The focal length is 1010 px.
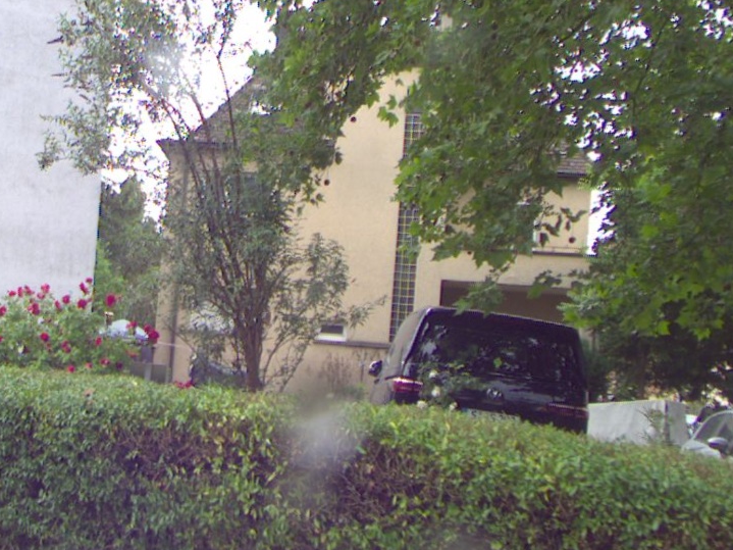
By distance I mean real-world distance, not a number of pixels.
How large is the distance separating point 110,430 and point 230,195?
2.59 metres

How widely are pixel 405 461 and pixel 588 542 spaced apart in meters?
0.73

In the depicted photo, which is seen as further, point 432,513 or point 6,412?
point 6,412

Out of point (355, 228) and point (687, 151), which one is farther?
point (355, 228)

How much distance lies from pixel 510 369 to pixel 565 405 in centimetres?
56

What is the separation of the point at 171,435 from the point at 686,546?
2.18 m

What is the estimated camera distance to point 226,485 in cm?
465

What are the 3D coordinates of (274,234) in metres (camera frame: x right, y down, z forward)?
(-0.61, -0.26, 6.74)

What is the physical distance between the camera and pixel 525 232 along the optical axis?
26.1 feet

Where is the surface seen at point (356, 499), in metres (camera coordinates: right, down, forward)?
(-0.05, 0.91, 4.28)

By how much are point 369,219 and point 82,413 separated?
22742 millimetres

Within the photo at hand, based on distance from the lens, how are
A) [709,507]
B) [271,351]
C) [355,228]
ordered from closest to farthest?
1. [709,507]
2. [271,351]
3. [355,228]

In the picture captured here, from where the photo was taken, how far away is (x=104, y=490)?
469cm

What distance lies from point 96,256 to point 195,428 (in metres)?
11.0

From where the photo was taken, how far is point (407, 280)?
27.4 meters

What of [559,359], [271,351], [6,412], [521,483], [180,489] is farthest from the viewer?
[559,359]

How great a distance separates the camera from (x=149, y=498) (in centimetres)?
487

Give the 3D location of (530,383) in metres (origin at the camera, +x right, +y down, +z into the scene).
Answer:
(1.45, 0.97, 9.78)

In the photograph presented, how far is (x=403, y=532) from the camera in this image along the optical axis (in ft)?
13.4

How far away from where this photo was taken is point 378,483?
4.32m

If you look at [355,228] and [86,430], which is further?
[355,228]

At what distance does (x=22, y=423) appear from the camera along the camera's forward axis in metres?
4.88

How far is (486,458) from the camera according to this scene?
3.93 m
